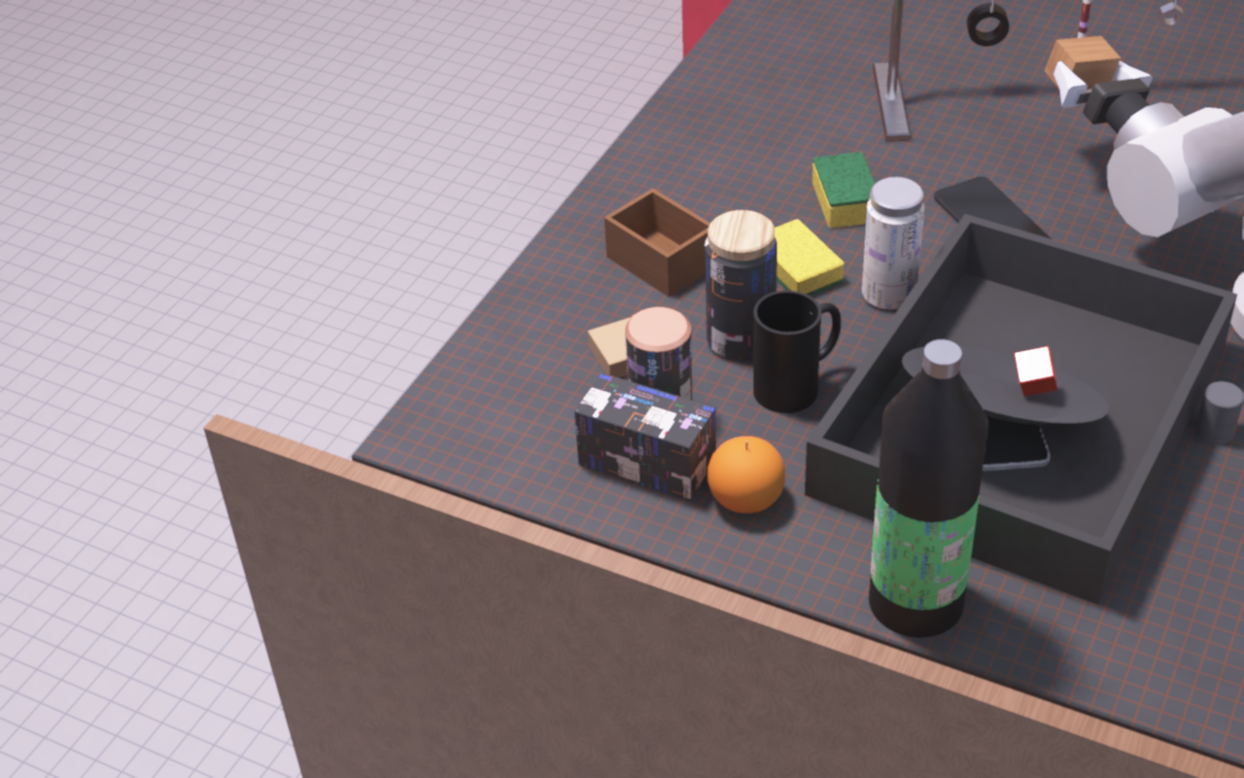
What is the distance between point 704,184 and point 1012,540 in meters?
0.68

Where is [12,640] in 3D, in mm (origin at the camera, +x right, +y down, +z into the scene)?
(-954, 393, 2792)

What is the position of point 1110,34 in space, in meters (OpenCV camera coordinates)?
(0.642, -0.466, 2.348)

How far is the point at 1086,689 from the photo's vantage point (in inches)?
62.16

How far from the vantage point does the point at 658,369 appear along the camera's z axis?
5.804 ft

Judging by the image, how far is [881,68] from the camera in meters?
2.29

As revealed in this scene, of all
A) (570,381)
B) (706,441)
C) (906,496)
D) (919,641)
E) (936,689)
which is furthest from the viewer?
(570,381)

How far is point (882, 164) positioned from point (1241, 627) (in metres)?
0.77

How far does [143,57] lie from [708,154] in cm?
222.3

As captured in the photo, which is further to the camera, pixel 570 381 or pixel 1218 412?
pixel 570 381

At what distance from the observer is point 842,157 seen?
6.926ft

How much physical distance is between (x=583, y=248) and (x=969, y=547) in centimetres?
67.4

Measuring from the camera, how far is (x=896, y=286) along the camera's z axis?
1934 mm

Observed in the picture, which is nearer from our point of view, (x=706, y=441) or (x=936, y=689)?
(x=936, y=689)

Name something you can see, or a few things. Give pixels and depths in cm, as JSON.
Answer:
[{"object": "jar", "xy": [892, 241], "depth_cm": 189.2}, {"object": "box", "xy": [645, 436], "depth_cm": 173.1}]

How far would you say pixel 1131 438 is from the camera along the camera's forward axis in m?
1.80

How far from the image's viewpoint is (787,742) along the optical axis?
4.892 ft

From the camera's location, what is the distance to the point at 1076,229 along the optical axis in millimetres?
2052
